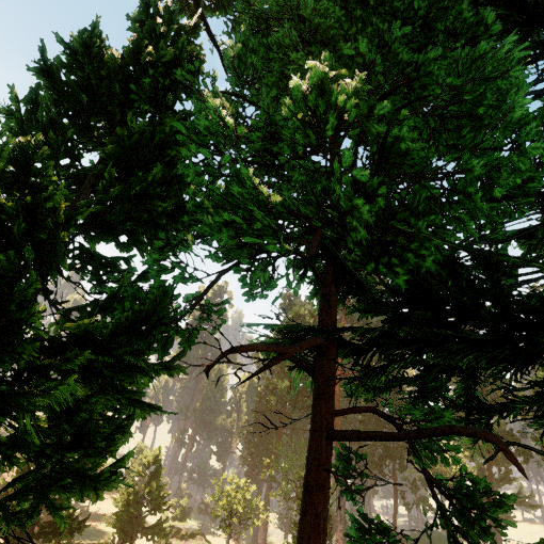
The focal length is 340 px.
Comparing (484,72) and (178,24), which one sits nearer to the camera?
(484,72)

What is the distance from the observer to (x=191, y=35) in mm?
11223

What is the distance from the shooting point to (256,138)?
878 cm

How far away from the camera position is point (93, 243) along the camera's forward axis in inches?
304

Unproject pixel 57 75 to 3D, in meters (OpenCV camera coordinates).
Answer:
(-5.33, -4.88, 7.66)

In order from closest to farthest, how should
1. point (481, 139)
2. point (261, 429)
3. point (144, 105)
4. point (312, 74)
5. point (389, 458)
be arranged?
point (481, 139)
point (312, 74)
point (144, 105)
point (389, 458)
point (261, 429)

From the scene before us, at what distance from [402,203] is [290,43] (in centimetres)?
503

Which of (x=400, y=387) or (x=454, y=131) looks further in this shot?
(x=400, y=387)

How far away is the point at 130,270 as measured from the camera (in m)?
10.3

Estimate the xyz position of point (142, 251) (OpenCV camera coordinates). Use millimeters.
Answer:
(-3181, -535, 8063)

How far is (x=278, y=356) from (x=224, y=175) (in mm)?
3262

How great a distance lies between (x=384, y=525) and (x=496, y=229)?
309 inches

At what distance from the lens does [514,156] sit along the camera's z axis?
12.5ft

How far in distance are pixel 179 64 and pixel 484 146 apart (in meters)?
8.04

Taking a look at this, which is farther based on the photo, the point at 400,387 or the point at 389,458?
the point at 389,458

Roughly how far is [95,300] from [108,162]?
3.25m

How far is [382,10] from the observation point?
9250 millimetres

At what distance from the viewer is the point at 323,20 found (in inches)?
276

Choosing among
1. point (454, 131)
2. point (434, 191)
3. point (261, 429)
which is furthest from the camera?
point (261, 429)

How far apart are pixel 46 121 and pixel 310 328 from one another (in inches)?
309

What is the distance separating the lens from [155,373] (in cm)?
619

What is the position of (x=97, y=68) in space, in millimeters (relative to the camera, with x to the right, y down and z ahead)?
(-4565, -5325, 8160)

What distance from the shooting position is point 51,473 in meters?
6.32
